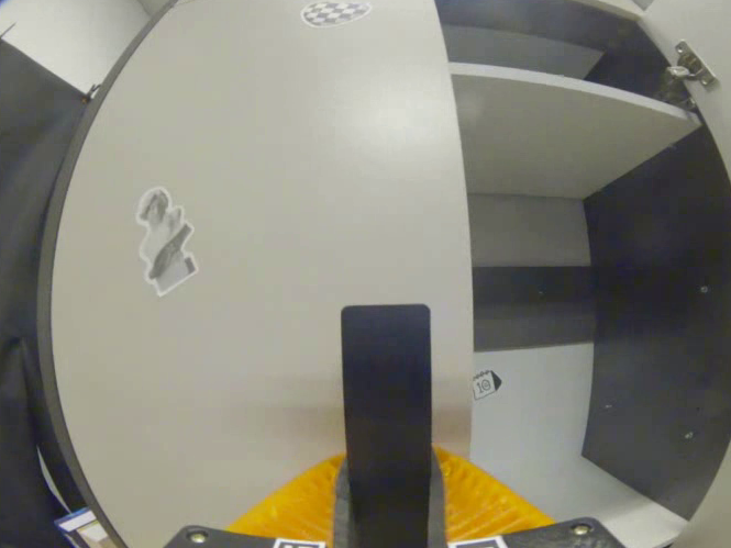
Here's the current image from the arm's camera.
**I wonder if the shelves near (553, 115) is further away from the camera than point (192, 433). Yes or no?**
Yes

